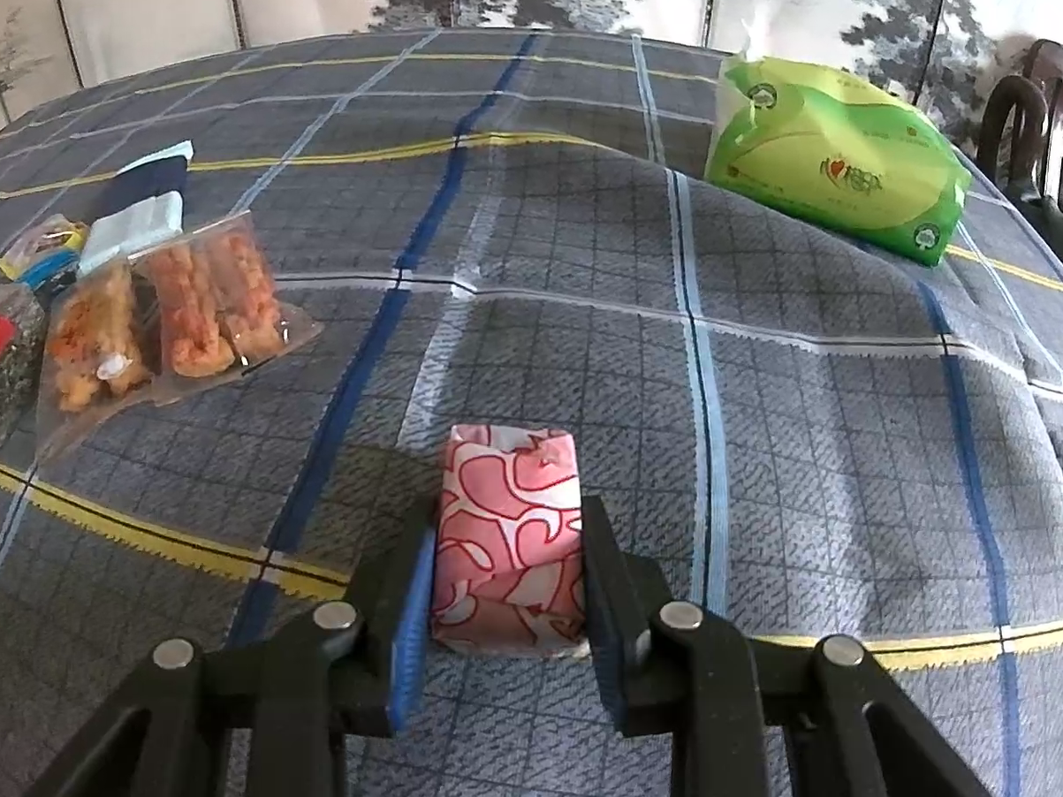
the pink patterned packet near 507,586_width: 0.028 m.
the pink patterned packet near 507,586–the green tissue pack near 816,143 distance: 0.226 m.
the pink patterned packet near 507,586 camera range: 0.097 m.
